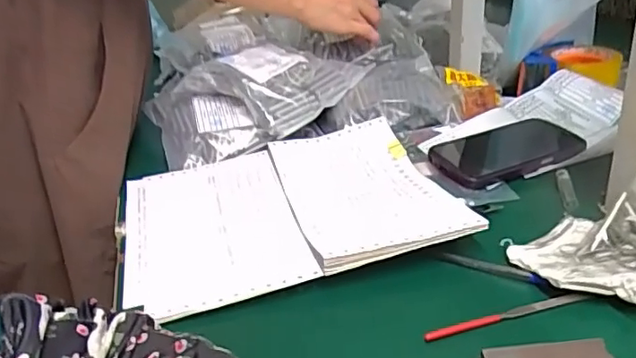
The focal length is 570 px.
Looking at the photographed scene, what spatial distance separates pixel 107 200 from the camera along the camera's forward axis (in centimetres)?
62.8

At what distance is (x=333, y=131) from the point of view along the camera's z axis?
67.2 centimetres

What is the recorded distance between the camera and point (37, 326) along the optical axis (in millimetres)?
275

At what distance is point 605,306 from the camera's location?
0.415 m

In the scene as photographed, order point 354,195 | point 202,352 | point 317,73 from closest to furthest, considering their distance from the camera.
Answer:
point 202,352
point 354,195
point 317,73

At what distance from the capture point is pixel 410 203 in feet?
1.776

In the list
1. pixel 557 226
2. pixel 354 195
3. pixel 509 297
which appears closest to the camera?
pixel 509 297

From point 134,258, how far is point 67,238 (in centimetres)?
16.0

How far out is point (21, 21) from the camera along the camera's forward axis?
59.2 cm

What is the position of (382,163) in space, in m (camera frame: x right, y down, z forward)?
(0.070, -0.017, 0.615)

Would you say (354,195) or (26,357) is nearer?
(26,357)

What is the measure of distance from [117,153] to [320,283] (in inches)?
12.55

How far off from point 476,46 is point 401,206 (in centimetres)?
37.9

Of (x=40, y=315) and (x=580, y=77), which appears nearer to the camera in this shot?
(x=40, y=315)

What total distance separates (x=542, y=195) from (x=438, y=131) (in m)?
0.146

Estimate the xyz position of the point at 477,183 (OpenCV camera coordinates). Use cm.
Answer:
(15.9, 0.5, 57.0)

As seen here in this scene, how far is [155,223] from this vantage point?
56.1 cm

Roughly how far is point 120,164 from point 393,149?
1.008 feet

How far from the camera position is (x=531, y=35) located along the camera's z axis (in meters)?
0.760

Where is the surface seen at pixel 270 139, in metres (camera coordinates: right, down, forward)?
(-0.055, -0.045, 0.654)

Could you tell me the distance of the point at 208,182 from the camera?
0.620 m

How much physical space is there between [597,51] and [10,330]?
828mm

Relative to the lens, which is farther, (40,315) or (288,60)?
(288,60)
